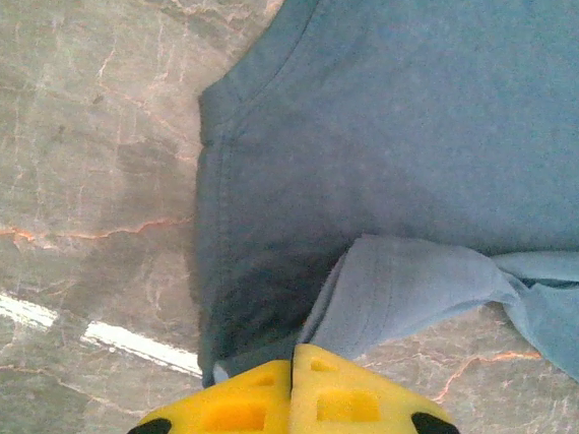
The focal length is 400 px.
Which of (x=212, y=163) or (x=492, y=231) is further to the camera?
(x=492, y=231)

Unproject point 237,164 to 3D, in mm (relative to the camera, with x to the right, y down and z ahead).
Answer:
(-30, -30, 231)

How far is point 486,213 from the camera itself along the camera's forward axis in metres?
0.295

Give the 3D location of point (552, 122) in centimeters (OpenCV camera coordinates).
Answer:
(20.0, -7.2, 30.4)

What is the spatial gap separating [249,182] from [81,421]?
16.7 centimetres

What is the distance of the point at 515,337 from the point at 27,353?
346mm

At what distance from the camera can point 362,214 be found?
262 mm

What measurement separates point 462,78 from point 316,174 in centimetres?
12.5

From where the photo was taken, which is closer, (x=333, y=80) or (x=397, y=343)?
(x=333, y=80)

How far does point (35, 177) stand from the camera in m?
0.199

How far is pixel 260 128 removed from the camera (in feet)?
0.763

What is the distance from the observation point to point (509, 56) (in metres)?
0.282

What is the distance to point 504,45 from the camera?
11.01 inches

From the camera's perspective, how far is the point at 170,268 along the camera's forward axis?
0.746 feet

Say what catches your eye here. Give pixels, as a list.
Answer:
- slate-blue t-shirt (413, 293)

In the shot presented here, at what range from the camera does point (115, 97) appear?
0.676ft

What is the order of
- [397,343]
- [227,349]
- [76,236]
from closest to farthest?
[76,236] < [227,349] < [397,343]

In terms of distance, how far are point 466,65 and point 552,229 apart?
15.2cm
